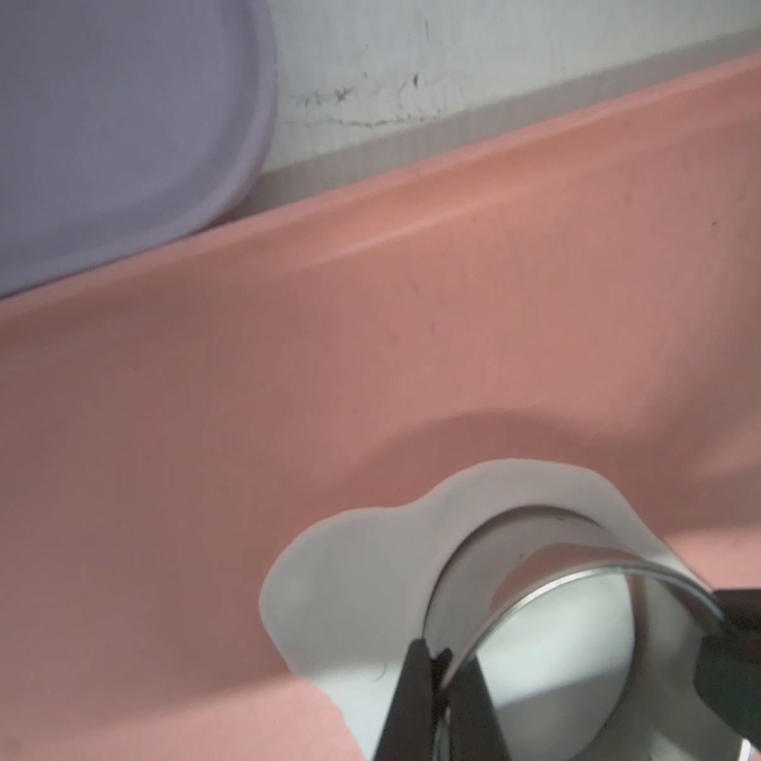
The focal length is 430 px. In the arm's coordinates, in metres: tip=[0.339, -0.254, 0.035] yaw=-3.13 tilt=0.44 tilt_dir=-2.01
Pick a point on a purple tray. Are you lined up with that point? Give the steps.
Purple tray: at (39, 132)
Spot straight below the gripper: (398, 601)
Error right in the image: about -0.077 m
Error up in the image: about 0.106 m
Image right, in the arm's axes = (cos(yaw), sin(yaw)) = (cos(-3.13), sin(-3.13)) = (-1.000, -0.012)
Image up, in the arm's axes = (-sin(yaw), cos(yaw)) = (0.012, -1.000)
Move = error right * image right + error up * image up = -0.077 * (-1.000, -0.012) + 0.106 * (0.012, -1.000) = (0.078, -0.105) m
Goal = tip + move = (0.339, -0.254) + (0.078, -0.105) = (0.417, -0.359) m
Distance to move = sqrt(0.078^2 + (-0.105)^2) = 0.131 m
Lined up (within 0.02 m)? 0.131 >= 0.02, so no
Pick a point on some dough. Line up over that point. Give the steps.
Dough: at (337, 573)
Spot straight below the gripper: (398, 601)
Error right in the image: about -0.015 m
Error up in the image: about 0.005 m
Image right, in the arm's axes = (cos(yaw), sin(yaw)) = (cos(-3.13), sin(-3.13)) = (-1.000, -0.012)
Image up, in the arm's axes = (-sin(yaw), cos(yaw)) = (0.012, -1.000)
Move = error right * image right + error up * image up = -0.015 * (-1.000, -0.012) + 0.005 * (0.012, -1.000) = (0.015, -0.005) m
Goal = tip + move = (0.339, -0.254) + (0.015, -0.005) = (0.354, -0.259) m
Distance to move = sqrt(0.015^2 + (-0.005)^2) = 0.016 m
Lined up to begin with (within 0.02 m)? 0.016 < 0.02, so yes
